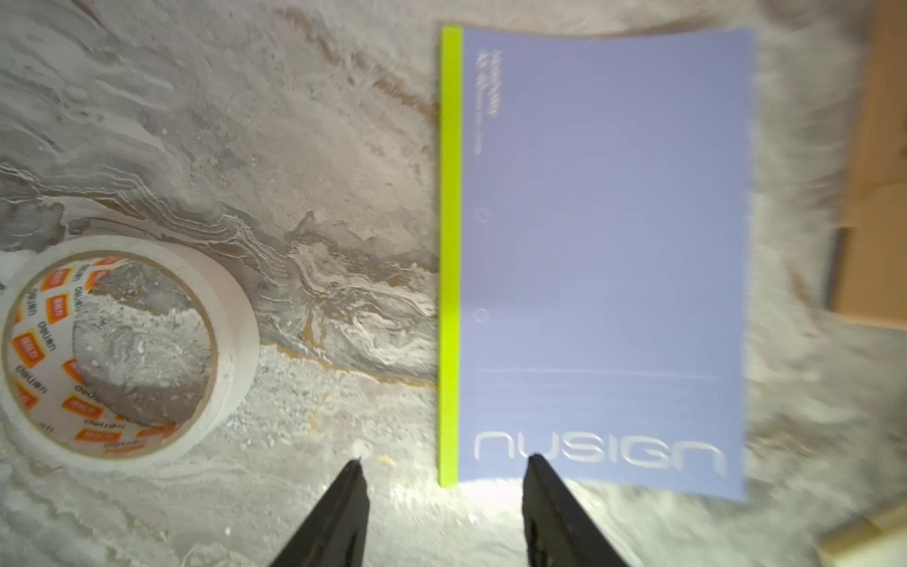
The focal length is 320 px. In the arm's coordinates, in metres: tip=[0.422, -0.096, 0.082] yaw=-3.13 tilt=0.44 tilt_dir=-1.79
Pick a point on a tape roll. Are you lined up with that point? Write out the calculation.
Tape roll: pixel (80, 445)
Going straight down, the gripper lands at: (431, 387)
Gap right in the picture ≈ -0.147 m
Gap up in the picture ≈ -0.010 m
Picture right, in the arm's axes = (cos(yaw), sin(yaw)) = (cos(-3.13), sin(-3.13)) = (-1.000, -0.012)
Picture up, in the arm's axes = (-sin(yaw), cos(yaw)) = (0.012, -1.000)
Move = gap right × picture right + gap up × picture up = -0.147 × (-1.000, -0.012) + (-0.010) × (0.012, -1.000) = (0.147, 0.012) m
Goal = tip + move = (0.422, -0.096) + (0.147, 0.012) = (0.569, -0.084) m
Distance to move = √(0.147² + 0.012²) = 0.147 m
Lined up (within 0.02 m)? 0.147 ≥ 0.02, so no
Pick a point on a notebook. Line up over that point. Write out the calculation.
Notebook: pixel (596, 134)
Going straight down, the gripper lands at: (431, 387)
Gap right in the picture ≈ 0.088 m
Gap up in the picture ≈ 0.124 m
Picture right, in the arm's axes = (cos(yaw), sin(yaw)) = (cos(-3.13), sin(-3.13)) = (-1.000, -0.012)
Picture up, in the arm's axes = (-sin(yaw), cos(yaw)) = (0.012, -1.000)
Move = gap right × picture right + gap up × picture up = 0.088 × (-1.000, -0.012) + 0.124 × (0.012, -1.000) = (-0.087, -0.125) m
Goal = tip + move = (0.422, -0.096) + (-0.087, -0.125) = (0.335, -0.221) m
Distance to move = √((-0.087)² + (-0.125)²) = 0.152 m
Lined up already (within 0.02 m)? 0.152 ≥ 0.02, so no
